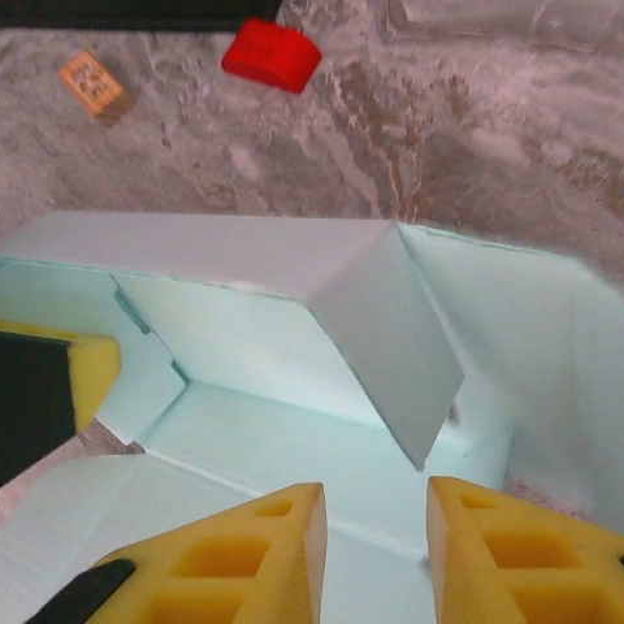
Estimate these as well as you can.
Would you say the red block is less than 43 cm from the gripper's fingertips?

Yes.

